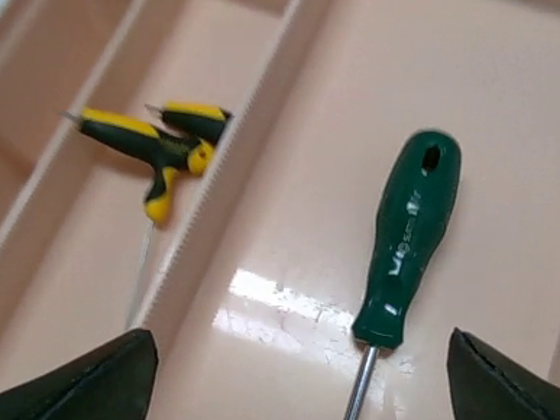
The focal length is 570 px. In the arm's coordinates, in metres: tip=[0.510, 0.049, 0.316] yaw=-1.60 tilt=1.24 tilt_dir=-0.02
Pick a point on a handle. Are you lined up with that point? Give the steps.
Handle: pixel (418, 196)
Where the gripper would land, going straight down: (316, 399)
Error right in the image ~ 0.043 m
Error up in the image ~ 0.077 m
Image right, in the arm's axes = (cos(yaw), sin(yaw)) = (cos(-1.60), sin(-1.60)) = (-0.029, -1.000)
Image up, in the arm's axes = (-sin(yaw), cos(yaw)) = (1.000, -0.029)
Move = error right * image right + error up * image up = 0.043 * (-0.029, -1.000) + 0.077 * (1.000, -0.029) = (0.076, -0.045) m
Goal = tip + move = (0.510, 0.049) + (0.076, -0.045) = (0.586, 0.004) m
Length of the move = sqrt(0.076**2 + (-0.045)**2) = 0.088 m
Lined up (within 0.02 m)? 0.088 >= 0.02, so no
